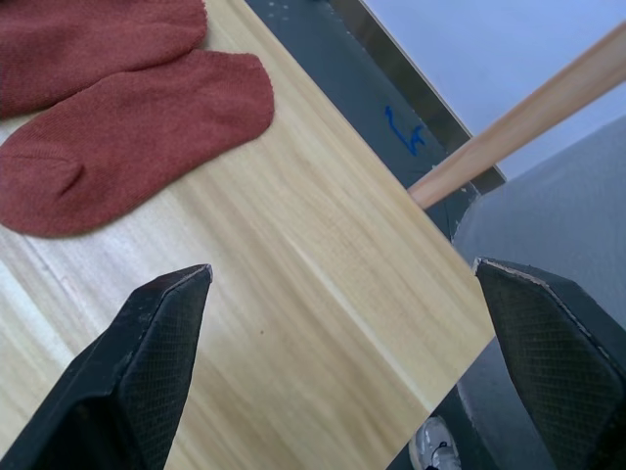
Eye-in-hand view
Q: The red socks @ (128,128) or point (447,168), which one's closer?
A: The red socks @ (128,128).
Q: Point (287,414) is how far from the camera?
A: Roughly 18.6 cm.
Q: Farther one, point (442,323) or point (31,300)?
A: Point (442,323).
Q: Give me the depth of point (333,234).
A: Roughly 22.6 cm.
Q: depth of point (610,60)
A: Roughly 25.5 cm.
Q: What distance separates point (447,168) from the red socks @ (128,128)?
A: Roughly 21.5 cm.
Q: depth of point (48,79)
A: Roughly 21.2 cm.
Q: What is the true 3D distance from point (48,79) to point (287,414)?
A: Roughly 22.4 cm.
